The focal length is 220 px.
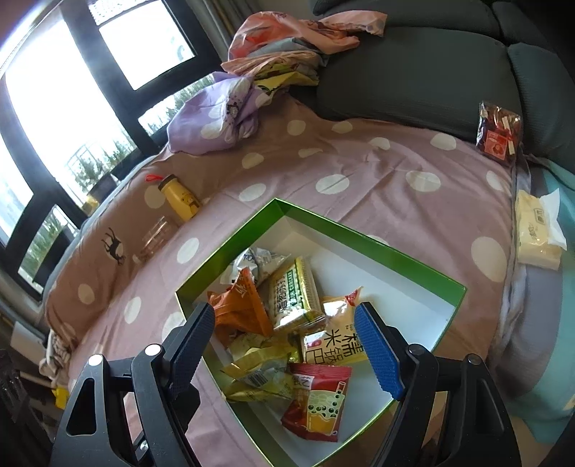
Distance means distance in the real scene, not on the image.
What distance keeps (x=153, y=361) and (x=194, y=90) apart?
148.9 cm

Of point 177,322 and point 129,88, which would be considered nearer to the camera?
point 177,322

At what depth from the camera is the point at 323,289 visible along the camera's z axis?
0.268 m

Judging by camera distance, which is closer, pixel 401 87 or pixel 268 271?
pixel 268 271

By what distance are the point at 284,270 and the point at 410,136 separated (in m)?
0.457

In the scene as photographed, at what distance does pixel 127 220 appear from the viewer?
52.2 centimetres

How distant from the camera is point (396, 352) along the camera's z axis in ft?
0.223

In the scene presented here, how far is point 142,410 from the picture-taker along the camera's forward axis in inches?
1.55

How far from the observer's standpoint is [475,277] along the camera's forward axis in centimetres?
19.0

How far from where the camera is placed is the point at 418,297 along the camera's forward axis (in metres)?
0.196

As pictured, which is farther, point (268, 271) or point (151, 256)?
point (151, 256)

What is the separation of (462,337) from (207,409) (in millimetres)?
308

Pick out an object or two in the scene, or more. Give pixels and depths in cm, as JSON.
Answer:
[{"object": "green box", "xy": [367, 243], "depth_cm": 20.7}]

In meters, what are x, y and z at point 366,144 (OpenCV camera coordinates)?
(0.194, -0.245, 0.469)

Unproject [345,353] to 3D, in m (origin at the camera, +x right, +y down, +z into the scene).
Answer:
(0.054, 0.097, 0.178)

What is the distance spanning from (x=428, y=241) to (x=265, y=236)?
0.234 meters

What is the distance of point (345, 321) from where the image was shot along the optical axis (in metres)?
0.196

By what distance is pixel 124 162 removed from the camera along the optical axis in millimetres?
970
